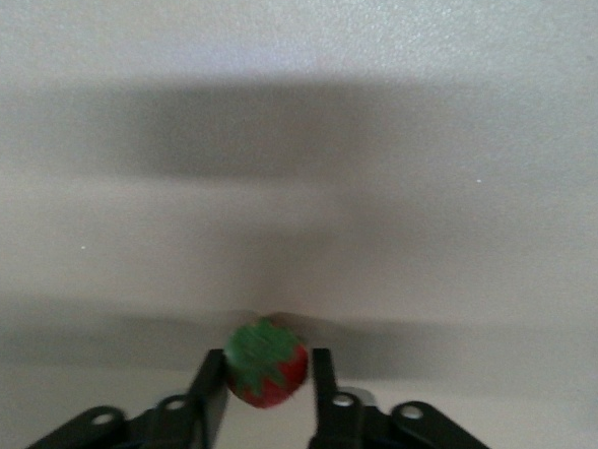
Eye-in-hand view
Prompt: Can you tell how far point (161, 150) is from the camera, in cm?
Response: 13.6 centimeters

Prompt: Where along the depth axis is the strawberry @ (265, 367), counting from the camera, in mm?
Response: 137 millimeters

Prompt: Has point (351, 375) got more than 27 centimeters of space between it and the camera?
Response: no

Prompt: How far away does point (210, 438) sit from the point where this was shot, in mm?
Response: 130 millimeters

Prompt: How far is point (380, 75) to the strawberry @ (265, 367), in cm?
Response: 10.4 centimeters

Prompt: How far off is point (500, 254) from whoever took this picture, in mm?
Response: 138 millimeters

